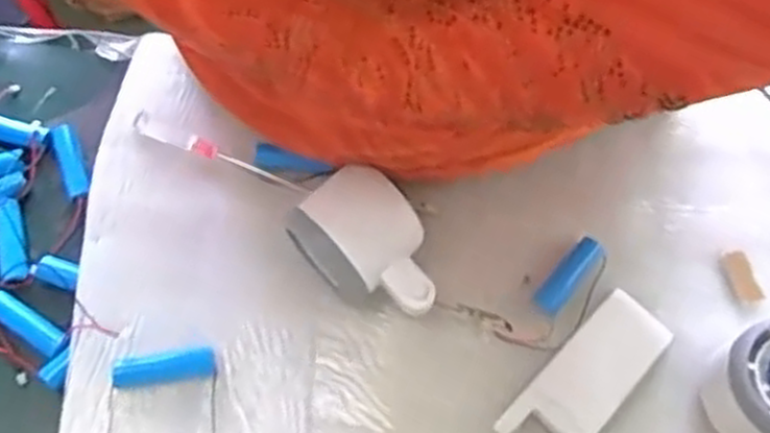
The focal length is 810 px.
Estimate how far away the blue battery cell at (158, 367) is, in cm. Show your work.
Opposite edges: (111, 374), (216, 360)
Physical size ≈ 5.3 cm
Size in pixels = sqrt((216 - 111)^2 + (374 - 360)^2) = 106 px
Distance = focal length * physical size / size in pixels = 810 * 5.3 / 106 = 40.5 cm
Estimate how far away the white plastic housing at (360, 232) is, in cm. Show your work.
Opposite edges: (321, 183), (429, 309)
Physical size ≈ 8.8 cm
Size in pixels = sqrt((429 - 321)^2 + (309 - 183)^2) = 166 px
Distance = focal length * physical size / size in pixels = 810 * 8.8 / 166 = 42.9 cm
